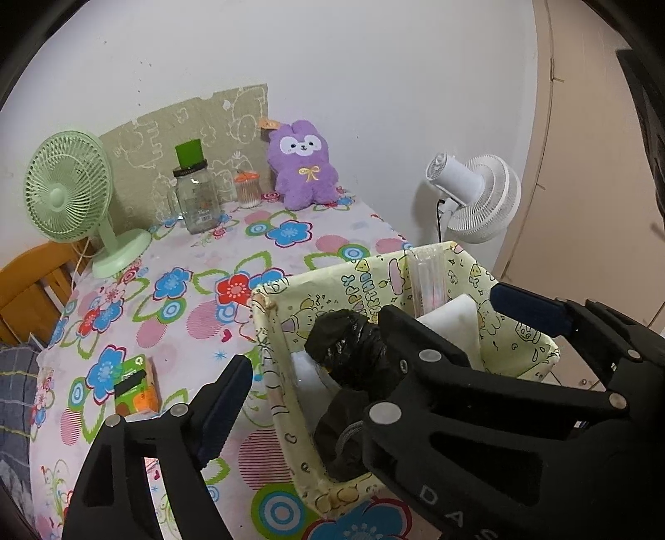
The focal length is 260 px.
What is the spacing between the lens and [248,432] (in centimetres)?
19.5

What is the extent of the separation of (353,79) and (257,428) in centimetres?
71.5

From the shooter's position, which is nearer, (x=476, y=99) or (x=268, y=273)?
(x=268, y=273)

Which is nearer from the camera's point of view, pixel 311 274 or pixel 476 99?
pixel 311 274

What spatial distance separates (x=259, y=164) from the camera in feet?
1.800

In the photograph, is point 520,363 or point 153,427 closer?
point 153,427

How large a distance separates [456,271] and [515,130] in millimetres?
1027

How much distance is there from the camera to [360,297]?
8.72 inches

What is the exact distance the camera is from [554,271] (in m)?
0.807

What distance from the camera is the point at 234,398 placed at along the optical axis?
0.090 m

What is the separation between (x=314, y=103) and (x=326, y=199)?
26.1 cm

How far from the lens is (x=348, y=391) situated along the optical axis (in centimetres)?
17.4

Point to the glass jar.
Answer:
[198, 195]

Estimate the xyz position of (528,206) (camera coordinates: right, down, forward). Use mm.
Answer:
(862, -375, 854)

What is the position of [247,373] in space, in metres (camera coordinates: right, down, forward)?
(-0.040, 0.038, 0.107)

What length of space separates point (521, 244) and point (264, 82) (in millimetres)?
1199

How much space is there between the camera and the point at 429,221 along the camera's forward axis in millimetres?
874

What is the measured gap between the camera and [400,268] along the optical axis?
219 millimetres
